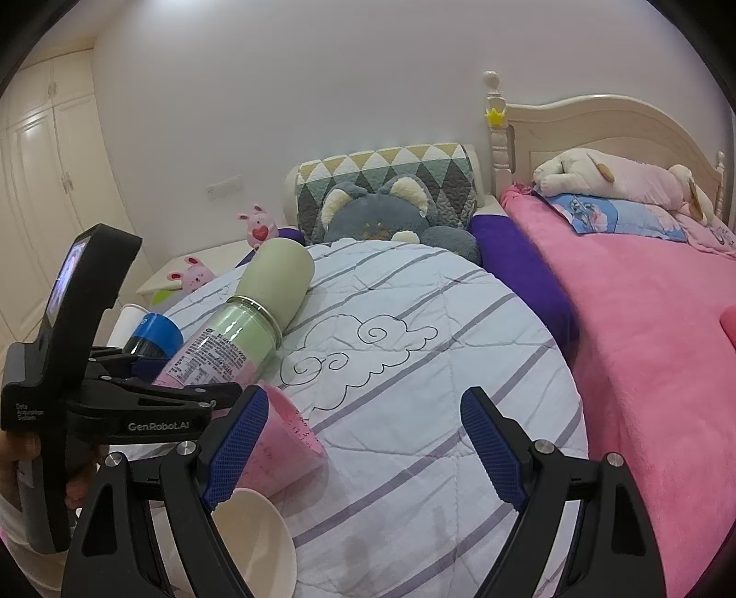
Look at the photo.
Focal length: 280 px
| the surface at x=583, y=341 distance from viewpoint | 41.9 centimeters |
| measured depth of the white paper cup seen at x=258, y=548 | 10.3 centimeters |
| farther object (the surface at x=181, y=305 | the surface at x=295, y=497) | The surface at x=181, y=305 |
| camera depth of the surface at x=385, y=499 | 14.2 centimeters |
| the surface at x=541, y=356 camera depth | 19.9 centimeters |
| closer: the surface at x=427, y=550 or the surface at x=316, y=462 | The surface at x=427, y=550 |
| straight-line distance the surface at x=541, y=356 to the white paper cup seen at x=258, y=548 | 23.9 centimeters |
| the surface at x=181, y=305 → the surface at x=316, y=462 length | 37.9 centimeters |
